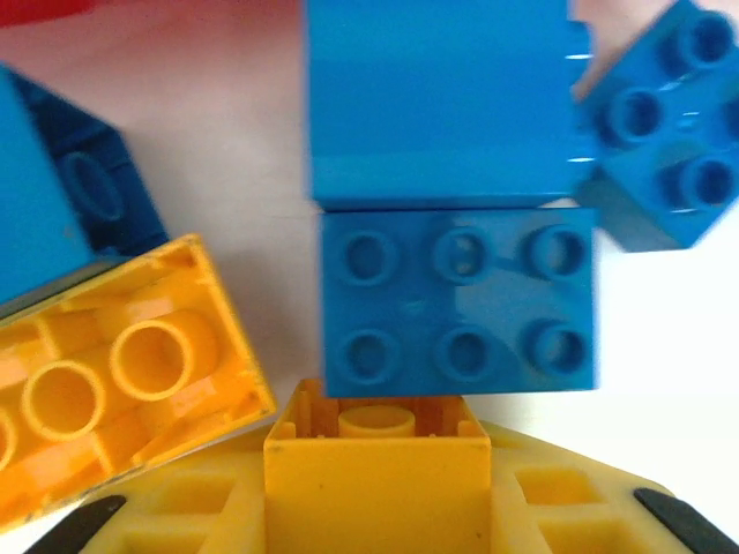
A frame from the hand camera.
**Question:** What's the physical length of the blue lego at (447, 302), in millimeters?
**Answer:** 43 millimeters

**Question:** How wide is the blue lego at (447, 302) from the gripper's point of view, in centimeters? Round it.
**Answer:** 3 centimeters

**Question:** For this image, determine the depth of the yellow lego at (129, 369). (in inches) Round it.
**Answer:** 3 inches

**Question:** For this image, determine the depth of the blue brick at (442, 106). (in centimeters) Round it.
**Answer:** 6 centimeters

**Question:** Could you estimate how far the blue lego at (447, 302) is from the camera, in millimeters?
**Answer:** 73 millimeters

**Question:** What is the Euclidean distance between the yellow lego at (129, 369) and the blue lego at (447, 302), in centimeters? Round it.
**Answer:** 5 centimeters

